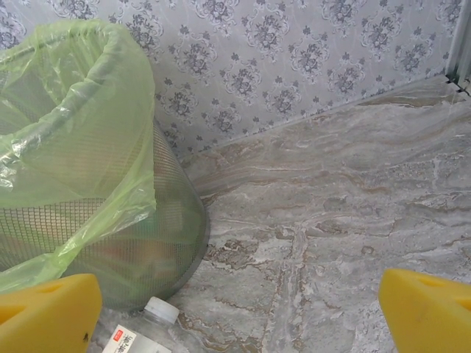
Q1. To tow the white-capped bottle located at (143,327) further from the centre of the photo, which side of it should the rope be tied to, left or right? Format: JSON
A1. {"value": "left"}

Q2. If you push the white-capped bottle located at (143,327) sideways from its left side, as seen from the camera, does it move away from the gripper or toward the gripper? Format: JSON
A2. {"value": "toward the gripper"}

